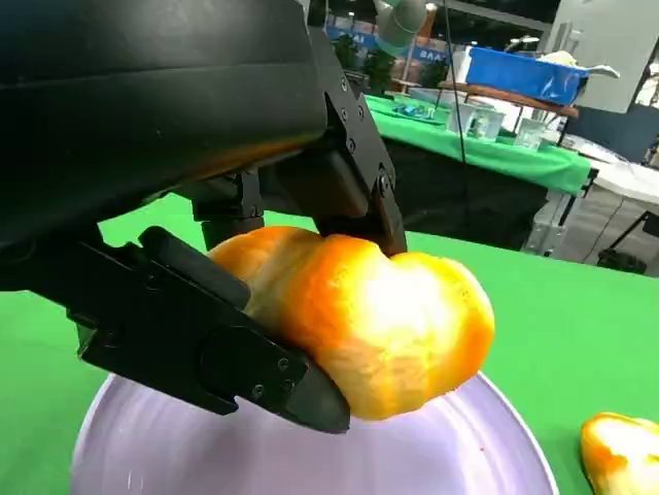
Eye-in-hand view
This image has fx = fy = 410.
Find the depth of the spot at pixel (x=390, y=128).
0.787 m
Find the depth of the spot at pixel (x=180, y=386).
0.085 m
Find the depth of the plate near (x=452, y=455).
0.194 m
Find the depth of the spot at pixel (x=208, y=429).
0.184 m
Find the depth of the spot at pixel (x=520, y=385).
0.260 m
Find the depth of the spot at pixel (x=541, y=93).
0.836 m
